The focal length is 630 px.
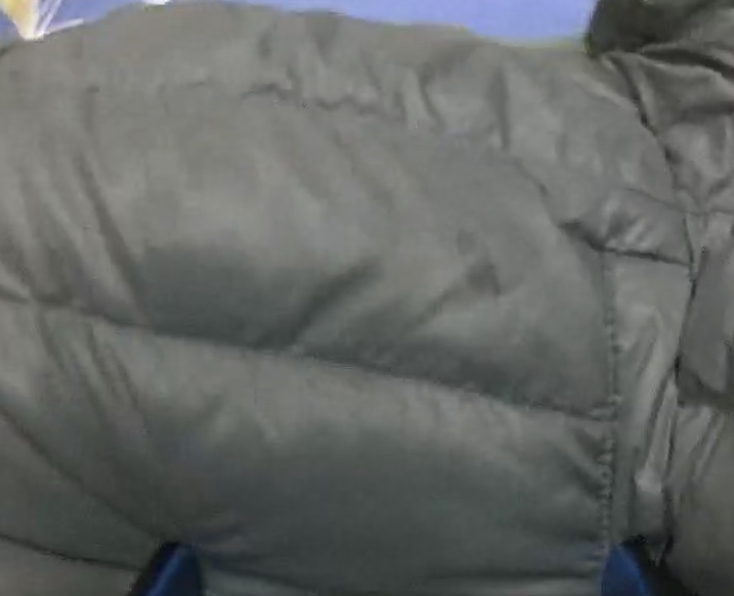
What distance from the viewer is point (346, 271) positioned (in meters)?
0.10

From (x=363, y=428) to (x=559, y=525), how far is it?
38 millimetres

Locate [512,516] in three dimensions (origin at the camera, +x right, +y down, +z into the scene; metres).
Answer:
(0.024, 0.036, 0.099)

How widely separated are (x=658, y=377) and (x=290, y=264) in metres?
0.07

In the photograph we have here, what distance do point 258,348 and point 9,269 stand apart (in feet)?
0.17

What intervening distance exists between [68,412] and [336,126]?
0.07 meters

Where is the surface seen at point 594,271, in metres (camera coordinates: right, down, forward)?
(0.040, -0.006, 0.108)

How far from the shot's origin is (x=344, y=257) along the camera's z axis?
0.323 feet

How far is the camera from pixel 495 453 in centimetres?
9.8

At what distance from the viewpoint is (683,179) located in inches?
4.73

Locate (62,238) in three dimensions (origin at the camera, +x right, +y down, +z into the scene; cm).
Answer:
(-5.3, -1.2, 10.3)

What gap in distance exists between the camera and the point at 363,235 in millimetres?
100

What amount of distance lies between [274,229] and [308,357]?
21mm

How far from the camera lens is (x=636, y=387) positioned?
0.10 meters

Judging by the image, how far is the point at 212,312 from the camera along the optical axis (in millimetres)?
101

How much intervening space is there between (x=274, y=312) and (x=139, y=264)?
2.4 centimetres

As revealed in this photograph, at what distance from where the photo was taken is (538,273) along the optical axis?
0.10 meters

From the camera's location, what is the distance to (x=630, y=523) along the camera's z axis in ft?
0.33
